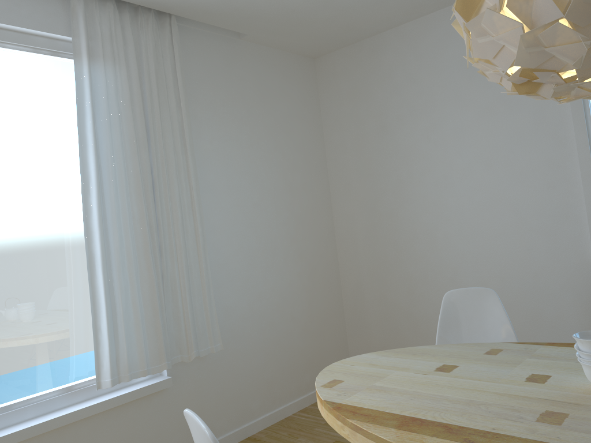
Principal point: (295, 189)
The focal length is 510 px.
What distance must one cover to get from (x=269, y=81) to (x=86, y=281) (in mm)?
1969

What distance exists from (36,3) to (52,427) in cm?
211

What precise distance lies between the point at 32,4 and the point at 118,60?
1.61 feet

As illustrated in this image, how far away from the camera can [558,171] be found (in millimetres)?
3087

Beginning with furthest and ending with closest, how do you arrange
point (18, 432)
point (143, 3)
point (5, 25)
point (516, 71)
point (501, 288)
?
point (501, 288) > point (143, 3) > point (5, 25) > point (18, 432) > point (516, 71)

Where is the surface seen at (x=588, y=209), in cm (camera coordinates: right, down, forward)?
(169, 11, 294)

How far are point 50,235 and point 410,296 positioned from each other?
247 cm

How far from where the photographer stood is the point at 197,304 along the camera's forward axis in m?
3.05

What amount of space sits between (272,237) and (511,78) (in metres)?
2.47

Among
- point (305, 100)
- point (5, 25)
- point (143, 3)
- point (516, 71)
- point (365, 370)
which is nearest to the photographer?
point (516, 71)

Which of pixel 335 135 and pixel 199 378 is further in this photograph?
pixel 335 135

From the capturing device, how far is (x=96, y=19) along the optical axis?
2.82 metres

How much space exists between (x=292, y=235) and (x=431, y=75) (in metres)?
1.54

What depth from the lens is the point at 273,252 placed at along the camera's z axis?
3.68 metres

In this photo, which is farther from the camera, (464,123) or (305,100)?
(305,100)

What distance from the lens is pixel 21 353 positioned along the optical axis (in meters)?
2.47

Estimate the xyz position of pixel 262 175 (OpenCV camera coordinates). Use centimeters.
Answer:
(-24, -10, 370)

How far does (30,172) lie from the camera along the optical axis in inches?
103

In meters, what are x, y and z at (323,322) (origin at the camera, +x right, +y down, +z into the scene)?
(0.22, 1.04, 3.99)

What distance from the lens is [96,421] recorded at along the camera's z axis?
2599mm

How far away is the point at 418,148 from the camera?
3708 millimetres

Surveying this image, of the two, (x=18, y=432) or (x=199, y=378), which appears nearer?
(x=18, y=432)

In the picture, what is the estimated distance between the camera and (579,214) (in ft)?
9.90
